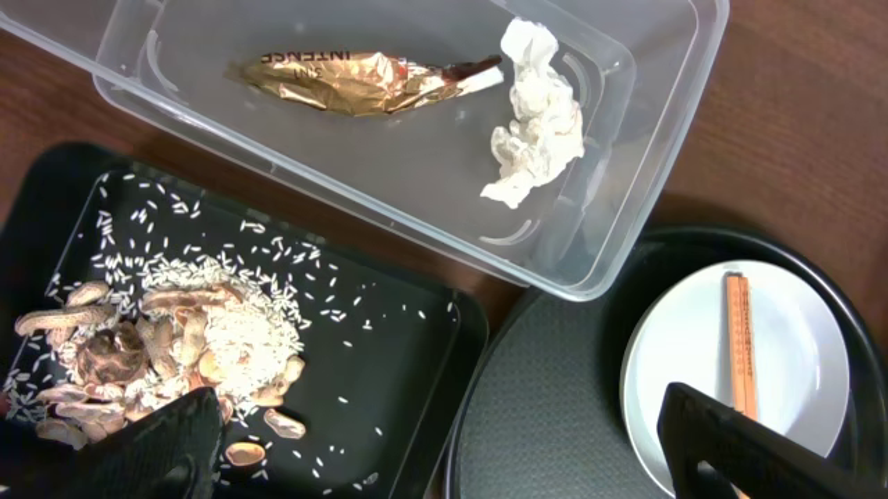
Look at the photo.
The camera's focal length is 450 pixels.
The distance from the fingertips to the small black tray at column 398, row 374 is 22.4 cm.
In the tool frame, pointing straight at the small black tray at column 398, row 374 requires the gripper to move down.
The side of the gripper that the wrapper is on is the left.
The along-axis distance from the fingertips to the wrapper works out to 22.5 cm.
